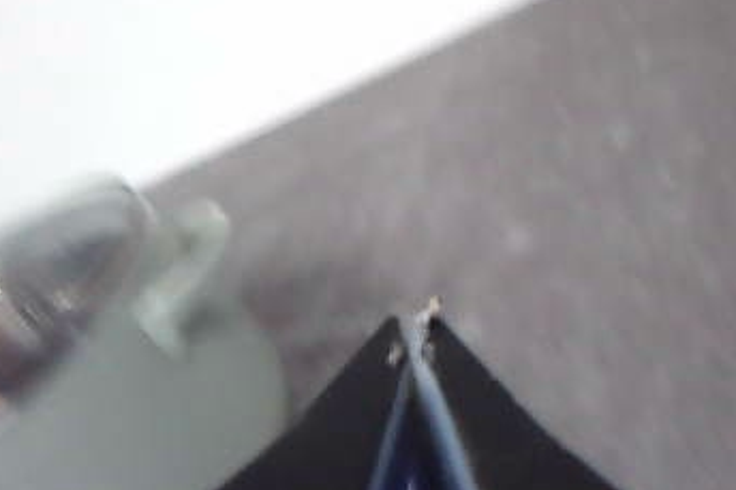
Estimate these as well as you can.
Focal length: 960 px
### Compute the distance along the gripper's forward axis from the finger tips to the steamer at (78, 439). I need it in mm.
~185 millimetres.

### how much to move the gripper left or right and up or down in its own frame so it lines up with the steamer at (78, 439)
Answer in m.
Left 0.125 metres / down 0.159 metres.

